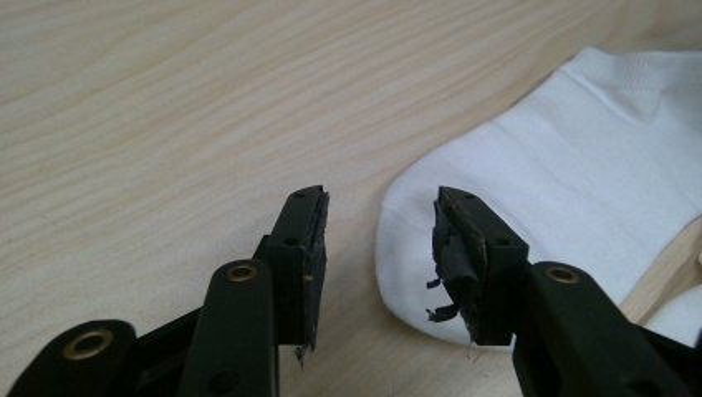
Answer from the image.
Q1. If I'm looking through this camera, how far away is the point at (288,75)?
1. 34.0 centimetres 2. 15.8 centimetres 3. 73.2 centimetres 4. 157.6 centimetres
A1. 2

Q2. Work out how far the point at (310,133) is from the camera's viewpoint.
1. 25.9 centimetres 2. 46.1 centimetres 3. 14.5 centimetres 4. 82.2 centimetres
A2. 3

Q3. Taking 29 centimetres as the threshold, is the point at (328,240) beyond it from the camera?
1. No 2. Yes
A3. 1

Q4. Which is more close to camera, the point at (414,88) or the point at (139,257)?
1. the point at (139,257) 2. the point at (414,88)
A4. 1

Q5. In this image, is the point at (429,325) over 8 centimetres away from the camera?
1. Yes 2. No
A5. 1

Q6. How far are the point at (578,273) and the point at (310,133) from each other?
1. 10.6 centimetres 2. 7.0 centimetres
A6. 1

